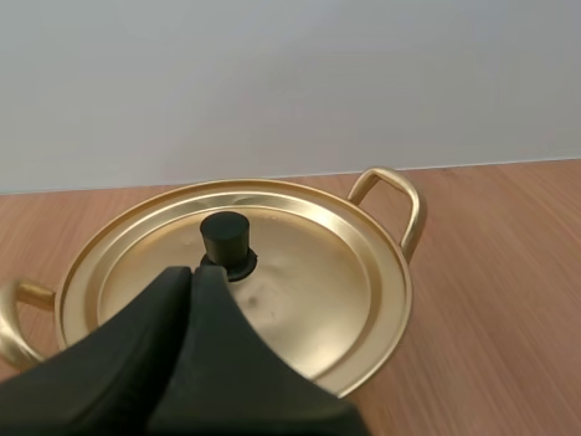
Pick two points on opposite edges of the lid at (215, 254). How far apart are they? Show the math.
Physical span ≈ 16.7 cm
Edge pixels: (97, 233), (410, 291)
Span in the image = √((410 - 97)² + (291 - 233)²) = 318 px
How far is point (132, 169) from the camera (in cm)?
43.6
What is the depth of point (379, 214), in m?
0.386
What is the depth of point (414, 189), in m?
0.254
